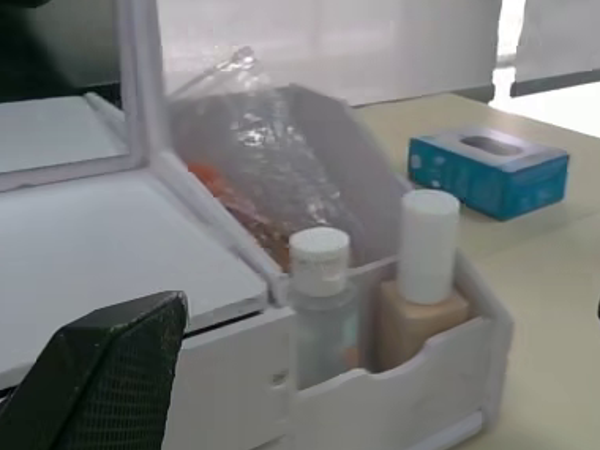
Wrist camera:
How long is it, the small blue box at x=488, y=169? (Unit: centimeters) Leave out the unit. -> 14.9
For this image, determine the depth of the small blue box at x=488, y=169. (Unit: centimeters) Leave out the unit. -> 52.3
